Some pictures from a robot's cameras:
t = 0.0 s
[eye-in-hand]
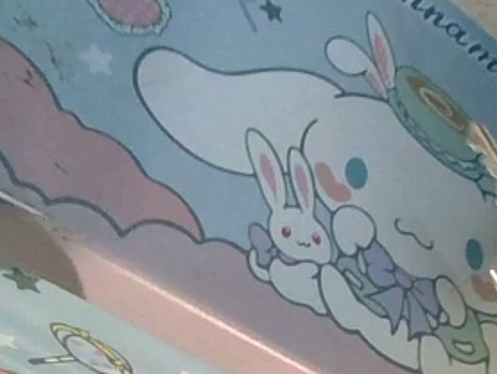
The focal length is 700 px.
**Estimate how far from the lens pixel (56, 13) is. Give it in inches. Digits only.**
4.9

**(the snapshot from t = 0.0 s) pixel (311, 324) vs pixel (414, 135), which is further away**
pixel (414, 135)

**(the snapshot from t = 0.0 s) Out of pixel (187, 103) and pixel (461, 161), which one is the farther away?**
pixel (461, 161)

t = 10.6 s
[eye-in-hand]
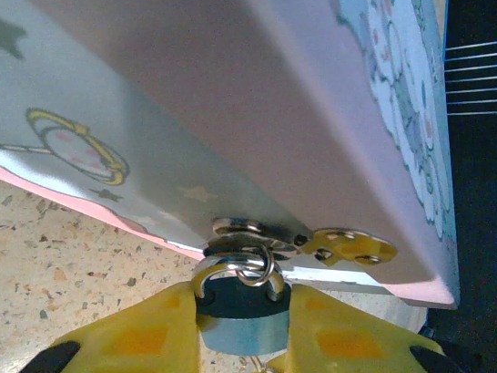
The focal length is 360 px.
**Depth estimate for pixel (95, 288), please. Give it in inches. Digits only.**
4.7

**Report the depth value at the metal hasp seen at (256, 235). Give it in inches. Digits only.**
3.2

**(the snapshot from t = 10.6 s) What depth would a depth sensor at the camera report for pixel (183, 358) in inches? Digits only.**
2.5

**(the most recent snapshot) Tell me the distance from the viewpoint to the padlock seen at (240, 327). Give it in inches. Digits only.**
3.3

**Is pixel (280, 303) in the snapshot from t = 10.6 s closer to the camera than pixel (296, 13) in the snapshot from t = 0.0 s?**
Yes.

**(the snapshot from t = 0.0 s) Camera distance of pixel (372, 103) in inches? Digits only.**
6.2

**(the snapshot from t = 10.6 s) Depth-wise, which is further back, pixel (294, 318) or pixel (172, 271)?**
pixel (172, 271)

